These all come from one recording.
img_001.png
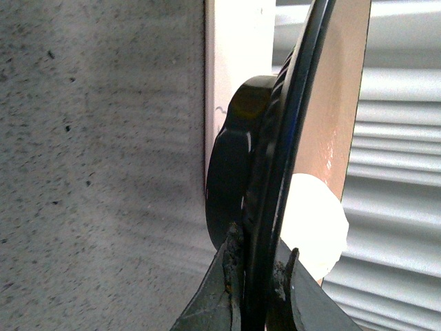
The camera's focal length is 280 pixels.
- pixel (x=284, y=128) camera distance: 66 millimetres.
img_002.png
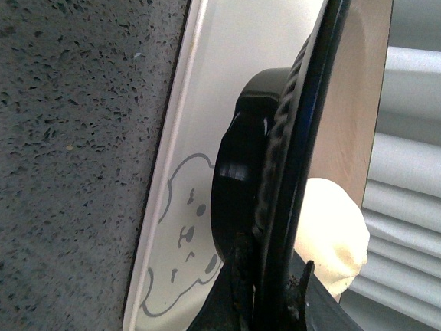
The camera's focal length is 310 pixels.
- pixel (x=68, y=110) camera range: 117 millimetres.
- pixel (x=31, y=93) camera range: 105 millimetres.
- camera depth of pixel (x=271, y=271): 67 millimetres.
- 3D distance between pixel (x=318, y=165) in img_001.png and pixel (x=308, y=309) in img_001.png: 169 millimetres.
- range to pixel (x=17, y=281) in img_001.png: 132 millimetres.
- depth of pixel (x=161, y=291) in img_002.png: 196 millimetres.
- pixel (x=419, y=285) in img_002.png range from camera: 349 millimetres.
